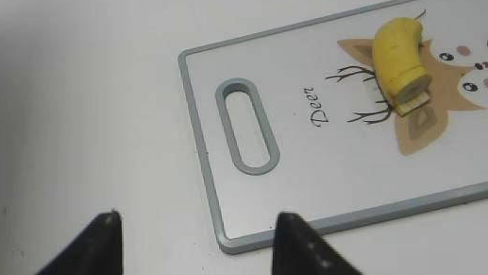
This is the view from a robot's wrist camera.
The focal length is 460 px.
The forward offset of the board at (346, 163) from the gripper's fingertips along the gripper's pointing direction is 0.23 meters.
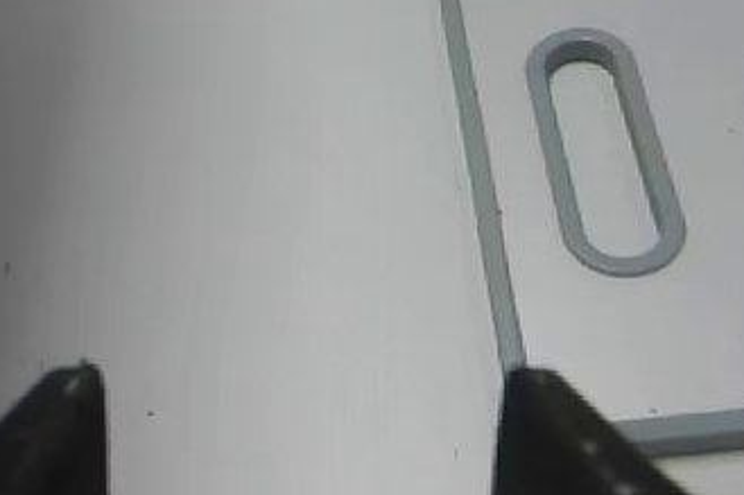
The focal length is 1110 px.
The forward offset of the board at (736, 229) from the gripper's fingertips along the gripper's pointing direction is 0.23 meters.
